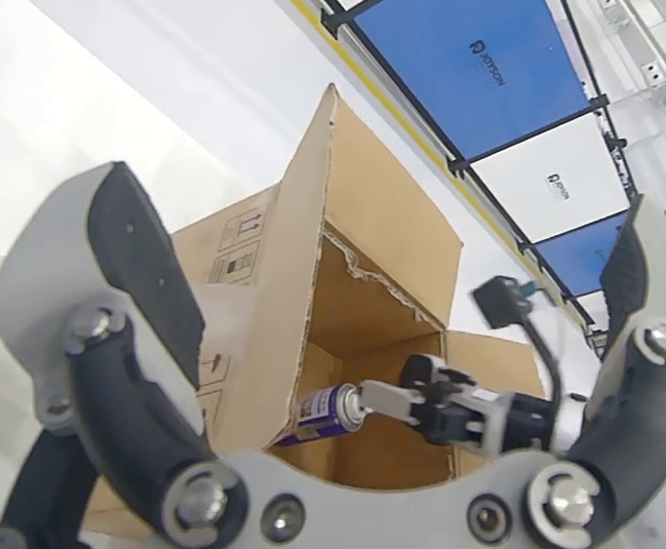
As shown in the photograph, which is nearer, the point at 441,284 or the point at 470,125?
the point at 441,284

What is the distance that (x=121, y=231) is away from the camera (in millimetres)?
101

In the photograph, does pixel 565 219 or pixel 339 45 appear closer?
pixel 339 45

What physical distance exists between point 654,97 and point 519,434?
7000 mm

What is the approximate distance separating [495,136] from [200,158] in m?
2.738

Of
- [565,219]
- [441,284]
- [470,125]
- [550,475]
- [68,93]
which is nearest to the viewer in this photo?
[550,475]

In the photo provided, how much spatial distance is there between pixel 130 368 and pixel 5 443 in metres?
0.356

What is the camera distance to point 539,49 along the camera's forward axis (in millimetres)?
2390

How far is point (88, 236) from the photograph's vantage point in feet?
0.299

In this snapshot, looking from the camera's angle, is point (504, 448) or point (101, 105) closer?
point (504, 448)

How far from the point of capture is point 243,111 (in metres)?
1.636

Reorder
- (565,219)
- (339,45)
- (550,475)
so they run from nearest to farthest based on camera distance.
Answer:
(550,475) < (339,45) < (565,219)

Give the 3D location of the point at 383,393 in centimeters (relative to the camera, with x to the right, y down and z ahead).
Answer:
(4.1, 9.3, 41.0)

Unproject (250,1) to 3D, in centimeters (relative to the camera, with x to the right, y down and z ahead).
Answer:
(-34.1, -108.3, 182.7)

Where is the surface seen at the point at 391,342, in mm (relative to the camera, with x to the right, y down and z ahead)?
(74, 84, 635)

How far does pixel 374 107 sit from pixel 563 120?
1.279m

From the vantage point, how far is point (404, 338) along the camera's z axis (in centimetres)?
62.3

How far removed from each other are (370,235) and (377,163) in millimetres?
78

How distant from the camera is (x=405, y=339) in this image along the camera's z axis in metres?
0.628

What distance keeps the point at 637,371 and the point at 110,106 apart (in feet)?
1.759

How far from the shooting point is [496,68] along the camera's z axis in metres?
2.501

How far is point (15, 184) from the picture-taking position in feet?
1.346

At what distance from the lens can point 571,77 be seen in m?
2.537
